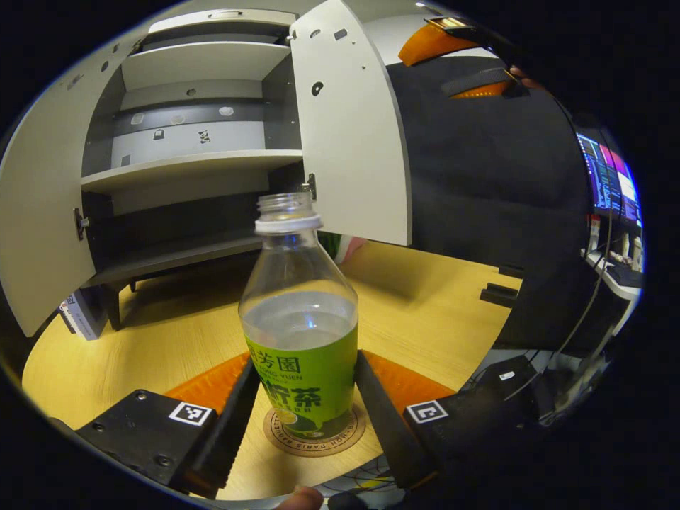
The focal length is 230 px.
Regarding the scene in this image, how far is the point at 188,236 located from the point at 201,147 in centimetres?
30.9

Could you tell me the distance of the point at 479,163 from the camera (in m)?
1.019

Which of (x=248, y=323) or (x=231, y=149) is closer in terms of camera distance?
(x=248, y=323)

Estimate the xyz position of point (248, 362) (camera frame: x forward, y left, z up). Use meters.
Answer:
(0.113, 0.053, -0.074)

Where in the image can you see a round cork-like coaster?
(316, 446)

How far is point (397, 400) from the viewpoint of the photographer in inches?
3.06

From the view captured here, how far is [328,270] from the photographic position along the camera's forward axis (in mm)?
101

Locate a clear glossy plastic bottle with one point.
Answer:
(300, 319)

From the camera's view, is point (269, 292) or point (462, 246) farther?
point (462, 246)

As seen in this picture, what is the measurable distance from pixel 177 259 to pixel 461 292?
54.5cm

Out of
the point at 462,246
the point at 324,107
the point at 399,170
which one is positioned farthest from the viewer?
the point at 462,246

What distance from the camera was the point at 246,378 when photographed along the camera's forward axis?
0.315ft

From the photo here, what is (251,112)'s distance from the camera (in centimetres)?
56.3

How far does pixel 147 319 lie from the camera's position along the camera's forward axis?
0.318m

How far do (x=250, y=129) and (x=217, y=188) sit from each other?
258mm

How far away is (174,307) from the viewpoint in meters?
0.378

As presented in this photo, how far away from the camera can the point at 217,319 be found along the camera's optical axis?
1.171 ft

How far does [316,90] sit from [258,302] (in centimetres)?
46.9

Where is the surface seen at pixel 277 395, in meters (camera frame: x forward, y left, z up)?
(0.097, 0.031, -0.087)
